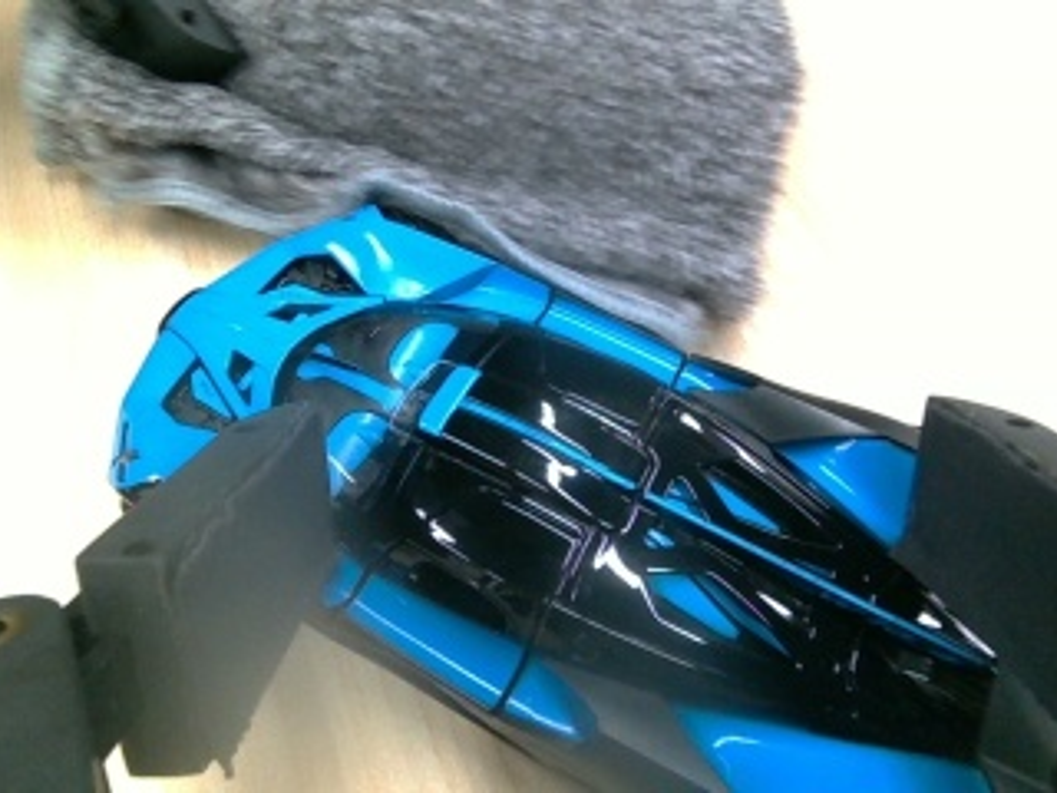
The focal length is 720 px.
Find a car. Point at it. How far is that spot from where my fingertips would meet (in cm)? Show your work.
Where the fingertips would meet: at (610, 437), depth: about 11.2 cm
Car: at (619, 510), depth: about 9.0 cm
Forward = object depth - fingertip depth = 9.0 - 11.2 = -2.2 cm
Right of the fingertips: about -0.1 cm
Down from the fingertips: about 0.8 cm
Straight-line distance = sqrt(forward^2 + right^2 + down^2) = sqrt((-2.2)^2 + (-0.1)^2 + 0.8^2) = 2.3 cm
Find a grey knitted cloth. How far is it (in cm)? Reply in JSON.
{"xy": [566, 123], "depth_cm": 13.4}
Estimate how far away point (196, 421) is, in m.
0.095
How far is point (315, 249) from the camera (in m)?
0.111
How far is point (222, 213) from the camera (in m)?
0.148
